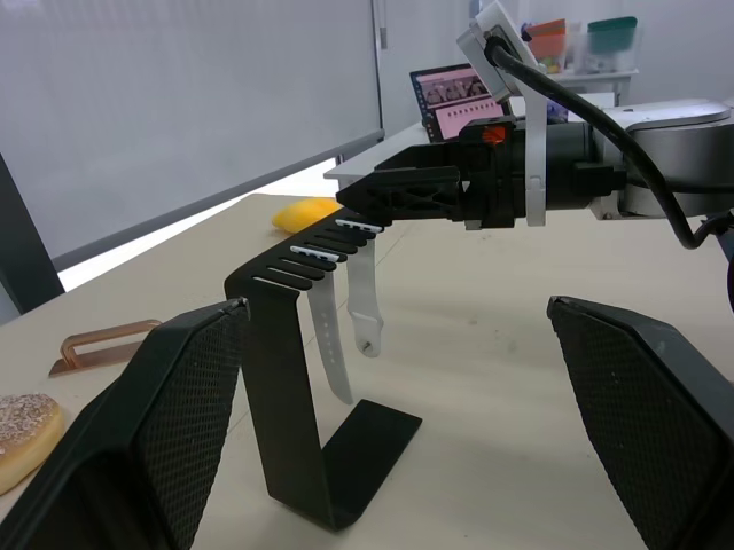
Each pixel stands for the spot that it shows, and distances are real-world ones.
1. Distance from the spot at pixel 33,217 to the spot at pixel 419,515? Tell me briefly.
Straight line: 81 centimetres.
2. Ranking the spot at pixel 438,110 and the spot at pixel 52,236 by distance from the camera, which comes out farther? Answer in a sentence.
The spot at pixel 438,110 sits farther back.
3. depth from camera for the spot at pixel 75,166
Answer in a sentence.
I'd say 81 centimetres.
